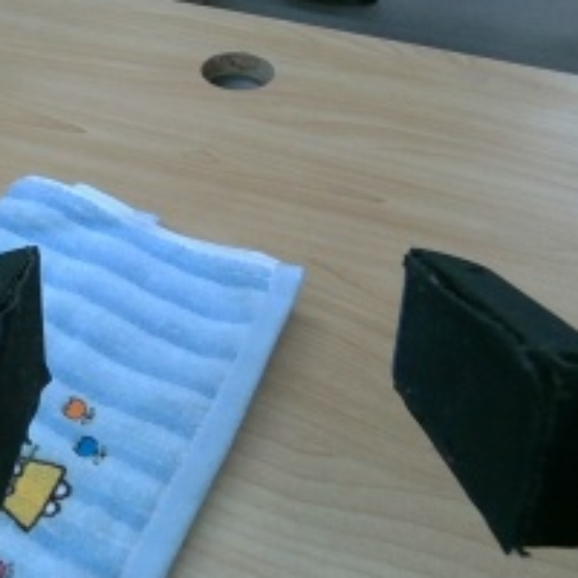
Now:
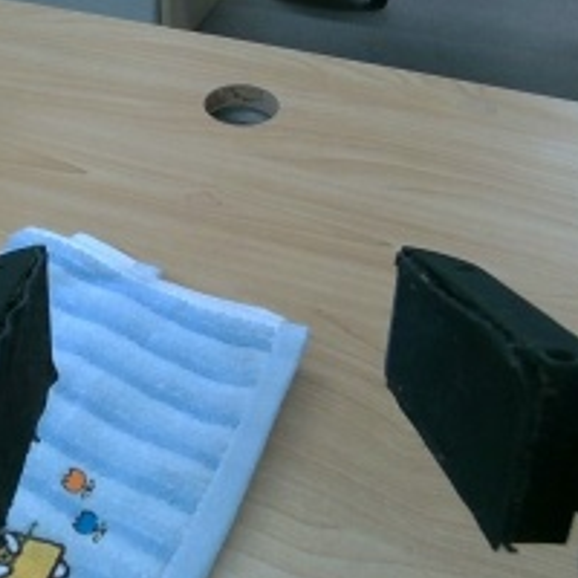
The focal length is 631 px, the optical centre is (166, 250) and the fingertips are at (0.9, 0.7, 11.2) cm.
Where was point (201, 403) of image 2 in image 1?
[199, 339]
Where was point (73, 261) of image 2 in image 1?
[73, 206]
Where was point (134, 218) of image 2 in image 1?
[132, 172]
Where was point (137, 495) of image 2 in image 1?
[136, 422]
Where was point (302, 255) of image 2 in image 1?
[297, 209]
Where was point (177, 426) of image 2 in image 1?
[176, 360]
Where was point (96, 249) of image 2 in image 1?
[95, 196]
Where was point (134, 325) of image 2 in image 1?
[133, 267]
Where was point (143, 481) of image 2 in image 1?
[142, 409]
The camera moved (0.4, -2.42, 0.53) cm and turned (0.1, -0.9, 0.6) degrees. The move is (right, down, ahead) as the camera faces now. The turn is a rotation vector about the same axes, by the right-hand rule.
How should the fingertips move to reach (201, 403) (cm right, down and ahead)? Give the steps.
Same point in image 1: (199, 339)
Lens distortion: small
Corrected for the turn = (199, 339) rotated by (-0.1, 0.9, -0.6) degrees = (210, 340)
Shift in y = 340 − 403 = -63 px
Pixels from centre = 340 − 250 = 90 px
Depth = (focal length × move down − pixels from centre × move ahead) / shift = (631 × (-2.42) − 90 × 0.53) / (-63) = (-1527.02 − 47.7) / (-63) = -1574.72 / (-63) = 25.0 cm
Right of the camera = (x − centre x) × depth / focal length = (201 − 166) × 25.0 / 631 = 1.4 cm
Down from the camera = (y − centre y) × depth / focal length = (403 − 250) × 25.0 / 631 = 6.1 cm
From the fingertips = (right, down, depth) − fingertips = (1.4, 6.1, 25.0) − (0.9, 0.7, 11.2) = (0.5, 5.4, 13.8) cm
Between the fingers? no
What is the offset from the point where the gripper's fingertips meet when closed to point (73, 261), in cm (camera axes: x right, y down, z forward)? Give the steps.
Same point in image 1: (73, 206)
Lens distortion: small
Corrected for the turn = (73, 206) rotated by (-0.1, 0.9, -0.6) degrees = (83, 208)
Shift in y = 208 − 261 = -53 px
Pixels from centre = 208 − 250 = -42 px
Depth = (focal length × move down − pixels from centre × move ahead) / shift = (631 × (-2.42) − (-42) × 0.53) / (-53) = (-1527.02 − (-22.26)) / (-53) = -1504.76 / (-53) = 28.4 cm
Right of the camera = (x − centre x) × depth / focal length = (73 − 166) × 28.4 / 631 = -4.2 cm
Down from the camera = (y − centre y) × depth / focal length = (261 − 250) × 28.4 / 631 = 0.5 cm
From the fingertips = (right, down, depth) − fingertips = (-4.2, 0.5, 28.4) − (0.9, 0.7, 11.2) = (-5.1, -0.2, 17.2) cm
Between the fingers? no
